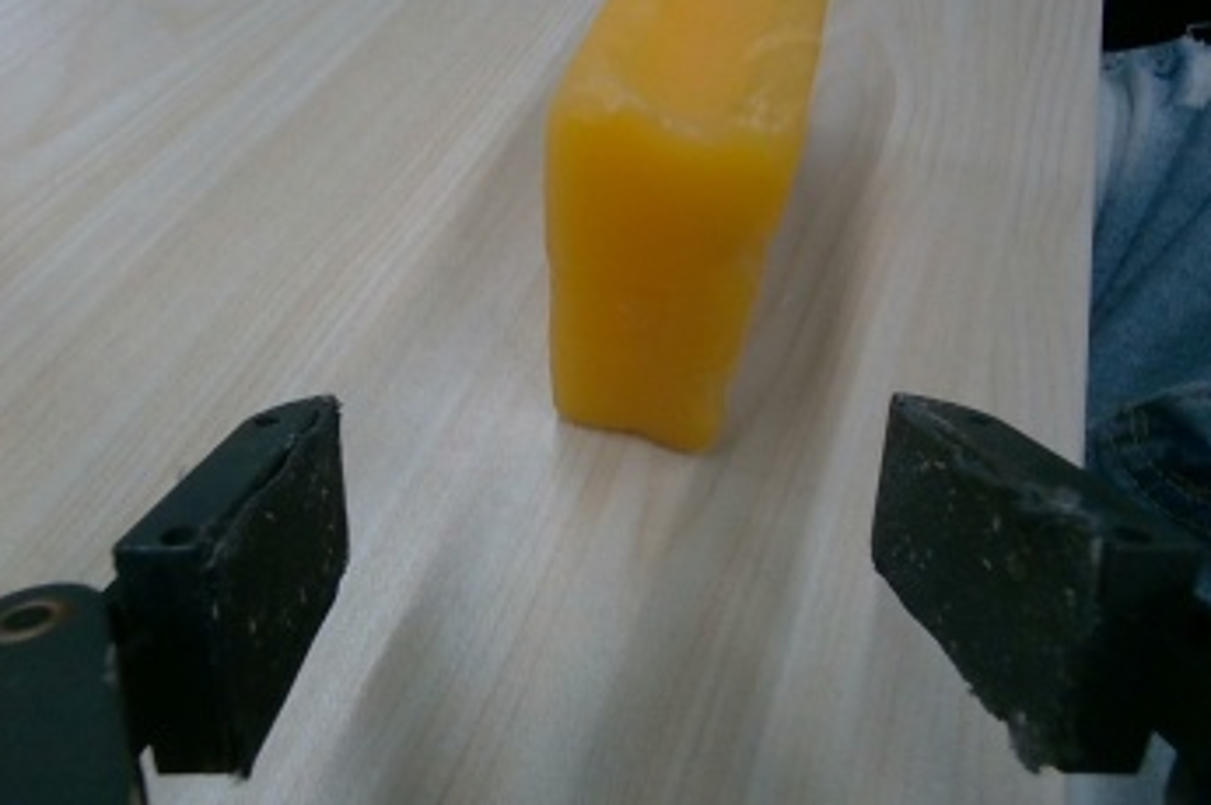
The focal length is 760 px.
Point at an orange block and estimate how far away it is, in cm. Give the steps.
Position in the image: (680, 99)
Edge pixels: (546, 169), (777, 211)
Span in the image = √((777 − 546)² + (211 − 169)²) = 235 px
Physical span ≈ 3.1 cm
Depth = focal length × physical span ÷ span in the image = 760 × 3.1 ÷ 235 = 10.0 cm
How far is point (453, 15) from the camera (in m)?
0.228
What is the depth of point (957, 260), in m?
0.172
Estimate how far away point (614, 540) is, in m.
0.129
